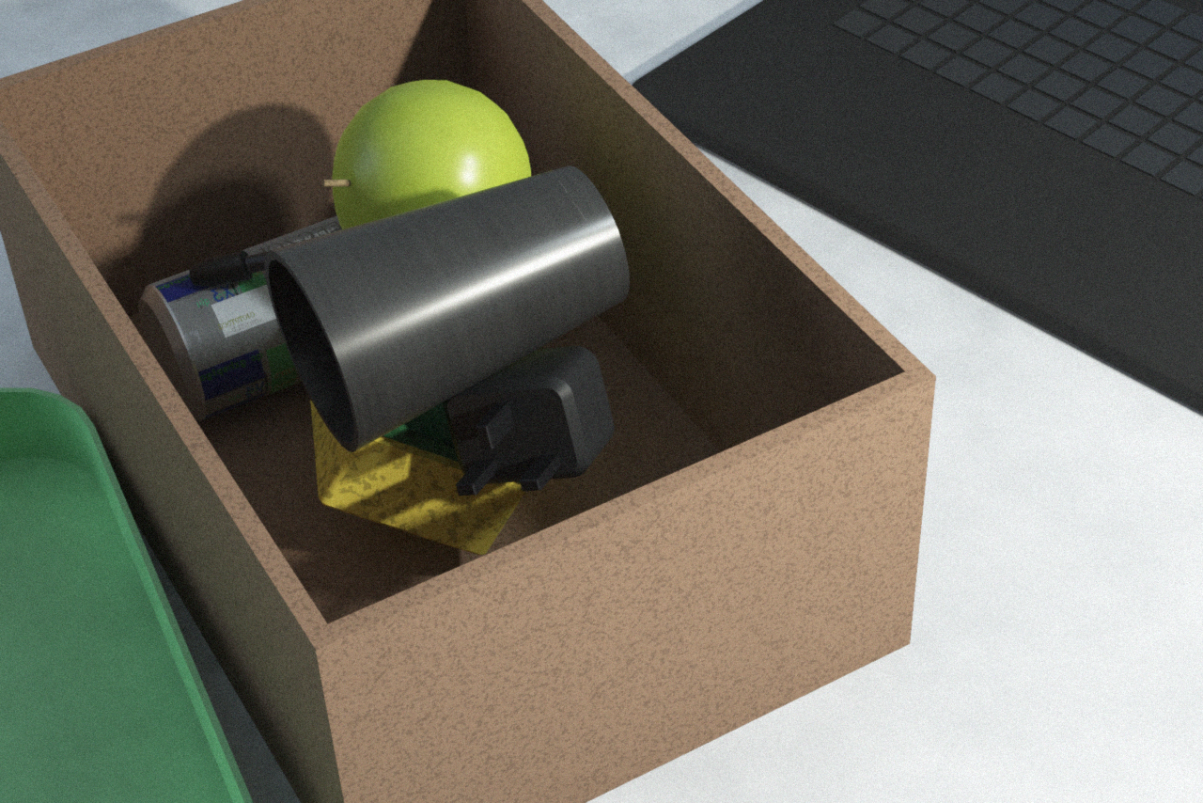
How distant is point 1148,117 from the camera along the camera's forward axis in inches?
35.75

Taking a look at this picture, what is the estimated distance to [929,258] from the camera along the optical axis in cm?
85.6

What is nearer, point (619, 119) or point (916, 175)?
point (619, 119)

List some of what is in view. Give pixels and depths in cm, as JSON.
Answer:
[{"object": "cup", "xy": [442, 296], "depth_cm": 64.4}]

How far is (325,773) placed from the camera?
62.3 centimetres

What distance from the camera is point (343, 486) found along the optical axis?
2.325 ft

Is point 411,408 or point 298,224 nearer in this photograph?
point 411,408

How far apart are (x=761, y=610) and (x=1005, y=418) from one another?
0.576 ft

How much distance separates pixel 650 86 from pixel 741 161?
6.0 cm

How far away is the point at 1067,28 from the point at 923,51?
0.066 m

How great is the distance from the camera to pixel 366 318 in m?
0.634

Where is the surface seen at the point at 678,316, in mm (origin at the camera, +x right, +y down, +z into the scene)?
(27, -30, 773)

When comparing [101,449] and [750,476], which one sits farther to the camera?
[101,449]

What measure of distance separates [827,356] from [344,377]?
154 millimetres

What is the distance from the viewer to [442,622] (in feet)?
1.932

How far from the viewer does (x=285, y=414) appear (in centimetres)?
80.7

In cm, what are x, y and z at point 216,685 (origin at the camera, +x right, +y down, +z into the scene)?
(-12.7, 9.4, 71.6)

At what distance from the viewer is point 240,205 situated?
0.846m
